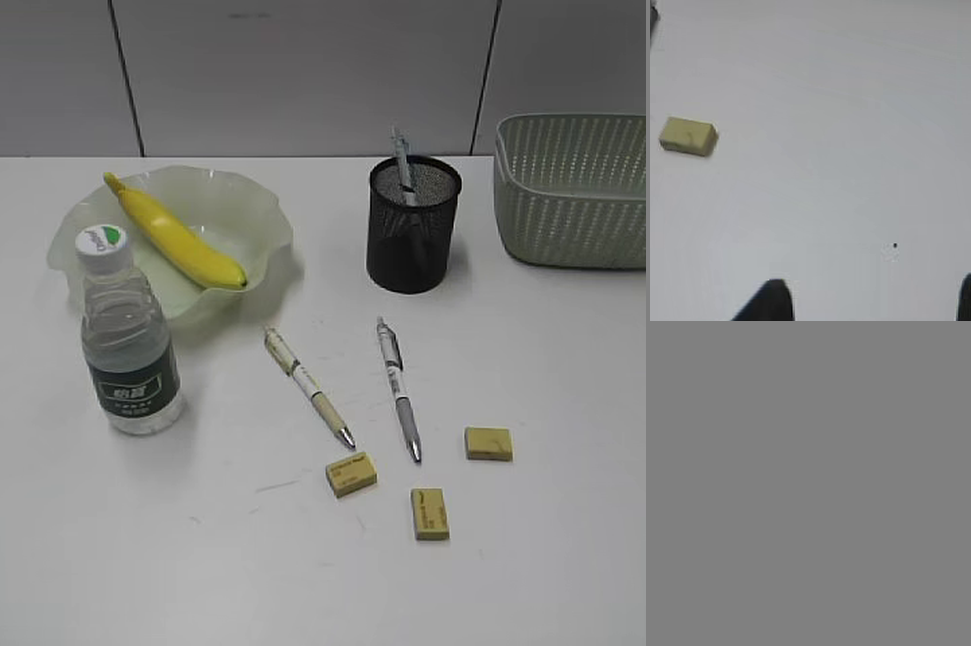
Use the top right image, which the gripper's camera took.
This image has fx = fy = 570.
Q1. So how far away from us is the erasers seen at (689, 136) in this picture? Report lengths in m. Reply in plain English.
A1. The erasers seen at (689, 136) has a depth from the camera of 0.385m.

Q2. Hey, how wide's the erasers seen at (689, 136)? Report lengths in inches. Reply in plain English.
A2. From the image, the width of the erasers seen at (689, 136) is estimated at 0.9in.

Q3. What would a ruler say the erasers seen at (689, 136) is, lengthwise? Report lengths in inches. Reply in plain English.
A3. Based on the photo, the length of the erasers seen at (689, 136) is estimated at 1.4in.

